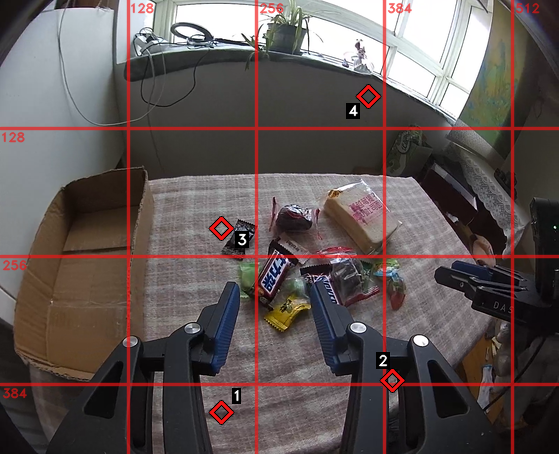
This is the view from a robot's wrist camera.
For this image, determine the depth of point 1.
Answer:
Approximately 14.1 cm.
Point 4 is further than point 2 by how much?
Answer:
Approximately 45.9 cm.
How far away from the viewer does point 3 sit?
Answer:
Approximately 28.2 cm.
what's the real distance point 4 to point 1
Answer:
Approximately 93.4 cm.
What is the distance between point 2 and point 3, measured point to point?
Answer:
Approximately 29.5 cm.
